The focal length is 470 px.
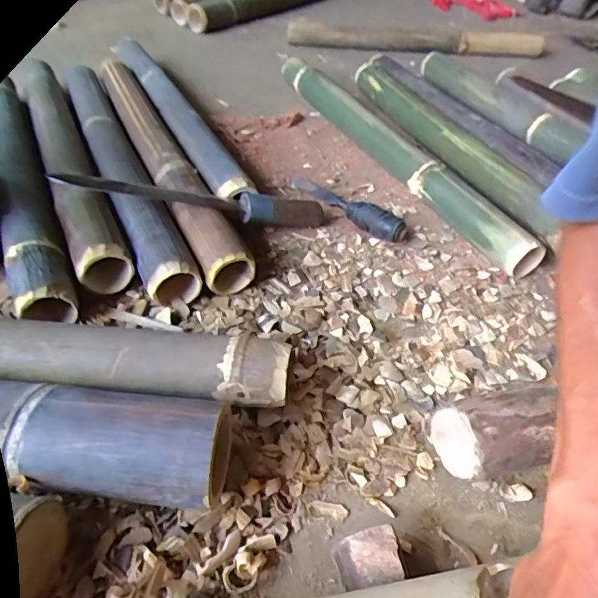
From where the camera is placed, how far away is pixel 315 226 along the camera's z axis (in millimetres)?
623

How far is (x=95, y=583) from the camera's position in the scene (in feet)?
1.064

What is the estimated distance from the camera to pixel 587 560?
0.204m

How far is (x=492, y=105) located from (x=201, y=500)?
2.691 ft

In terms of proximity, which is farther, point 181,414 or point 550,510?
point 181,414

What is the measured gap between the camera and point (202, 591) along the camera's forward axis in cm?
32.8

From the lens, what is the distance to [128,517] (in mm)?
351

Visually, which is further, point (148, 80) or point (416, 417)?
point (148, 80)

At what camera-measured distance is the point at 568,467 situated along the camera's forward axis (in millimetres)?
234

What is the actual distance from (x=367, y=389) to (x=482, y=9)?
128.0 cm

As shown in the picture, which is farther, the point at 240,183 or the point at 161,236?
the point at 240,183

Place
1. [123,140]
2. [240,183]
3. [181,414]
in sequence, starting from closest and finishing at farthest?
[181,414], [240,183], [123,140]

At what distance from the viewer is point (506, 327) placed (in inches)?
20.95

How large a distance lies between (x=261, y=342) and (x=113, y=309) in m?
0.196

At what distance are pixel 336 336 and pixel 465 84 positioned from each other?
2.150 ft

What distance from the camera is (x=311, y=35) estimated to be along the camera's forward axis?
112.6cm

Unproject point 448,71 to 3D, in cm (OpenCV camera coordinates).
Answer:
(30.1, -45.9, 94.7)

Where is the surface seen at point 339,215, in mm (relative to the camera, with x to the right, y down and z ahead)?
(56, -116, 650)

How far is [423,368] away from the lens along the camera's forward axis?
49.2cm

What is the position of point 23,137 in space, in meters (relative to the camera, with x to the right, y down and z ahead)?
(-0.424, -0.248, 0.720)

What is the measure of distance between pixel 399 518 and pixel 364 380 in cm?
12.9

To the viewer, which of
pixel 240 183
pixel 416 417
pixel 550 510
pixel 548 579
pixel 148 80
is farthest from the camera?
pixel 148 80

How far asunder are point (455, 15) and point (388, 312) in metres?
1.093
